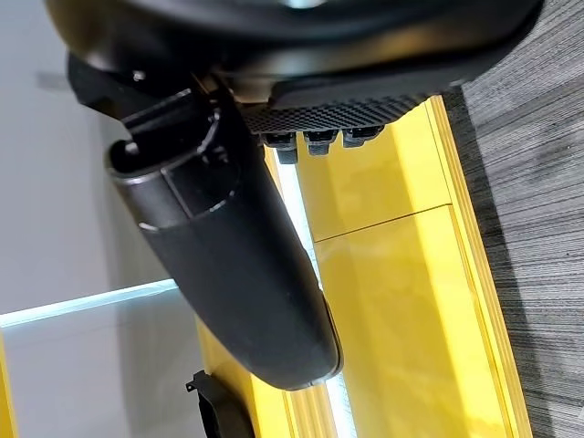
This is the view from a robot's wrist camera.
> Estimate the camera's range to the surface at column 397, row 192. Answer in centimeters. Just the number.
59.2
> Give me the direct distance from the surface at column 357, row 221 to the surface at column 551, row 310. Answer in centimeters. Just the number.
43.3
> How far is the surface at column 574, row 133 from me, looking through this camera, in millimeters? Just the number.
494
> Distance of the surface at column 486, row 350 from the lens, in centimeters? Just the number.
48.1
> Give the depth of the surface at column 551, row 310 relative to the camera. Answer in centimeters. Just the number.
55.7
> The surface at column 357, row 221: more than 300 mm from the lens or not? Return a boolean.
true
